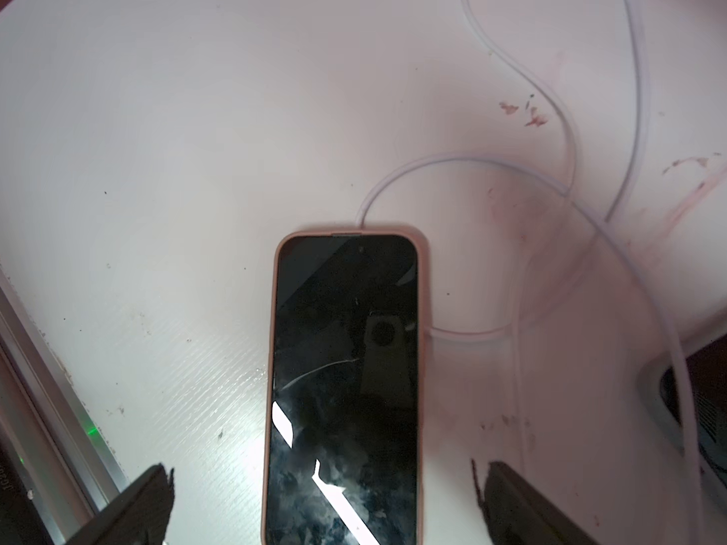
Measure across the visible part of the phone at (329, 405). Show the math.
Physical size ≈ 7.2 cm
Edges: (267, 404), (419, 408)
Size in the image = √((419 − 267)² + (408 − 404)²) = 152 px
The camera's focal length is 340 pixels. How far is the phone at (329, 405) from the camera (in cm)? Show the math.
Depth = focal length × physical size / size in the image = 340 × 7.2 / 152 = 16.1 cm
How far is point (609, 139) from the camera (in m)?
0.17
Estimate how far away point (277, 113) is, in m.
0.20
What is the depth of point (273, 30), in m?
0.20
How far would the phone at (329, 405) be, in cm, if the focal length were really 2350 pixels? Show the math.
Depth = focal length × physical size / size in the image = 2350 × 7.2 / 152 = 111.3 cm
